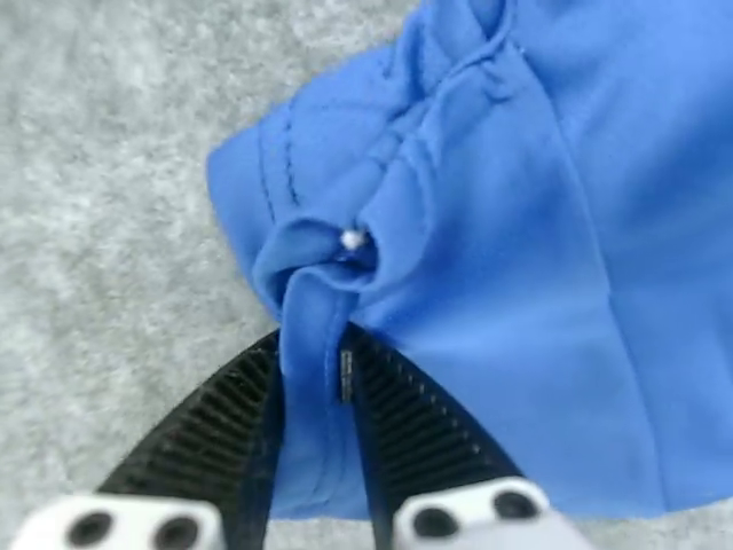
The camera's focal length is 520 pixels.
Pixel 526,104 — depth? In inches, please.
3.9 in

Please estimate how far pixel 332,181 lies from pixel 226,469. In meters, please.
0.056 m

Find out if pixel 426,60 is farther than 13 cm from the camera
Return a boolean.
false

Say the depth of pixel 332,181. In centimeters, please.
10.4 cm

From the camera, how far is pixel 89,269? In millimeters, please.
118 mm

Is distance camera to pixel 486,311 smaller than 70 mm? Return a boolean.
false

